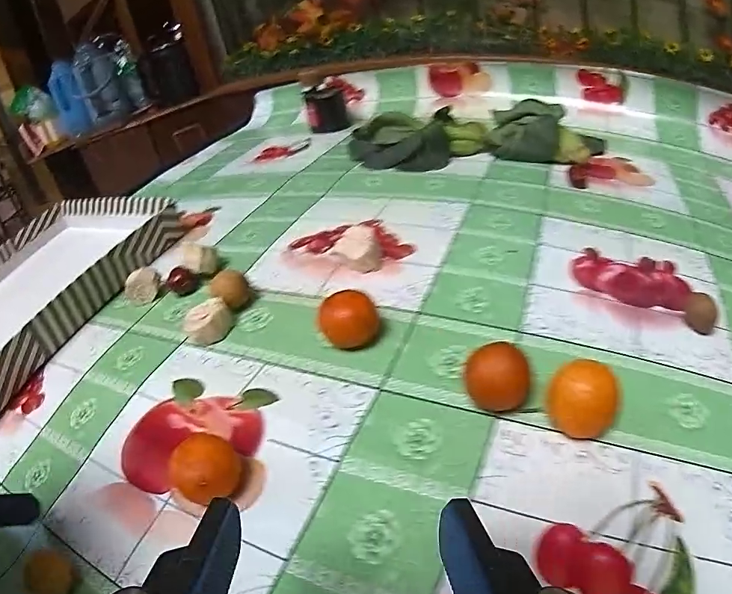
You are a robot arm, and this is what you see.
1. Find the distance between the dark jar located at column 327, row 106 and the camera.
23.3 inches.
2. What's nearer the camera in this picture, the orange located at column 205, row 468 or the surface at column 235, row 366?
The orange located at column 205, row 468.
3. Give the depth of the surface at column 94, row 240 relative to the camera.
17.7 inches.
